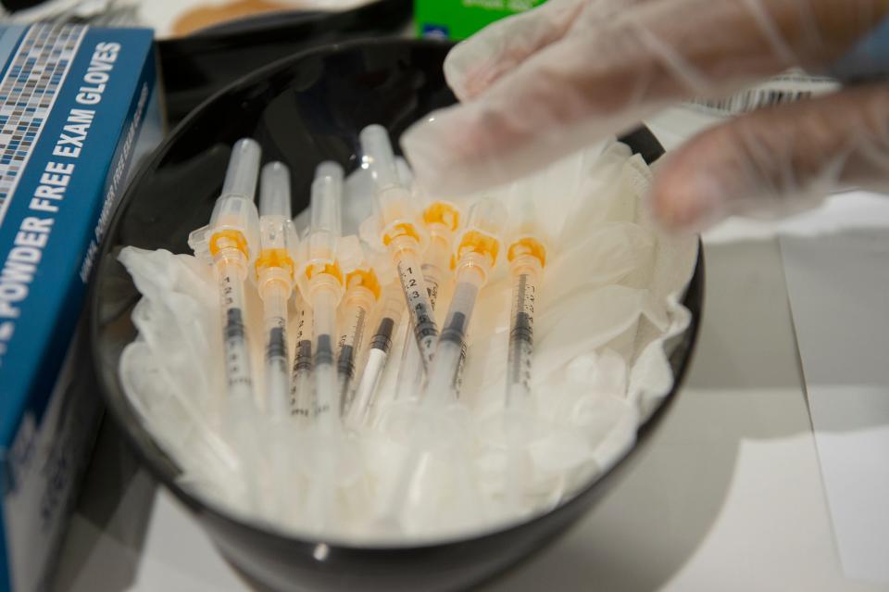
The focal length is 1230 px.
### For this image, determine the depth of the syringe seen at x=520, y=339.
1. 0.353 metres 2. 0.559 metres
1

